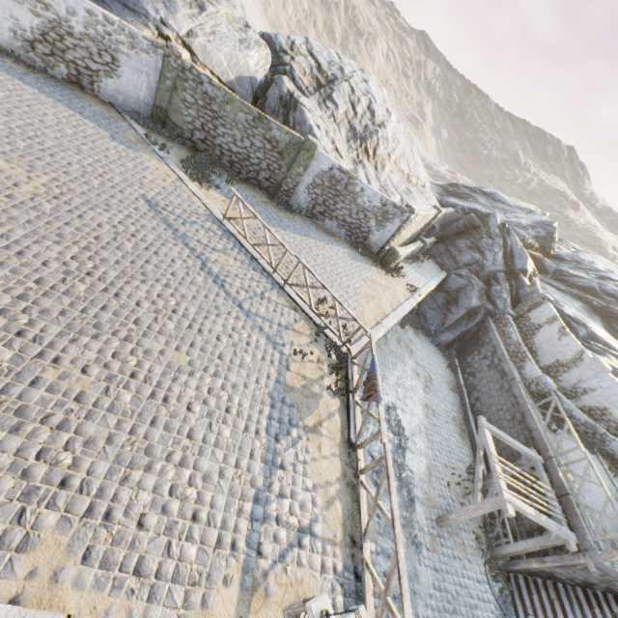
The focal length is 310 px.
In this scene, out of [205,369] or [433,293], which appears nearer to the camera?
[205,369]

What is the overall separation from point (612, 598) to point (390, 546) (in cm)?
842

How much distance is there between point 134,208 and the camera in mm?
9484

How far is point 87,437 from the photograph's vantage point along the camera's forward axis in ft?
16.6

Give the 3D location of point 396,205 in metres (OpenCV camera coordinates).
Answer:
(4.36, -5.18, 15.42)

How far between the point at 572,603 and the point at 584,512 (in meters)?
3.19

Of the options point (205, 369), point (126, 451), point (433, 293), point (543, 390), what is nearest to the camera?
point (126, 451)

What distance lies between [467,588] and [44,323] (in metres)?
14.6

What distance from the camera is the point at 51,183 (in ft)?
27.4

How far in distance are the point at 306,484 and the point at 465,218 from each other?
904 inches

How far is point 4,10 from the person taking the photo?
10875 mm

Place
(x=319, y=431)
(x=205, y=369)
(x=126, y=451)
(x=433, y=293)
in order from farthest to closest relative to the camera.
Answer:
1. (x=433, y=293)
2. (x=319, y=431)
3. (x=205, y=369)
4. (x=126, y=451)

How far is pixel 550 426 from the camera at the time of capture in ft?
46.4

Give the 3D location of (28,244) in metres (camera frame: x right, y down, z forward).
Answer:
(-6.18, -1.41, 6.80)

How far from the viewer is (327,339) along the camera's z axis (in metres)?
10.1

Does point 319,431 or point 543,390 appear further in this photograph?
point 543,390

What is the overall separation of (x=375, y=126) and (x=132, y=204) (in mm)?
18320

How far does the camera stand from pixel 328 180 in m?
14.9

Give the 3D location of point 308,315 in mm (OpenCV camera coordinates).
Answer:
(-16, 210, 10359)

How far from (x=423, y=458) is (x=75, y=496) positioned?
1290 cm

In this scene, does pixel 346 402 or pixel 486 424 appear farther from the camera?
pixel 486 424

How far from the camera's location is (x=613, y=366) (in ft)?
58.5

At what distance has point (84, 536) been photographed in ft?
14.1
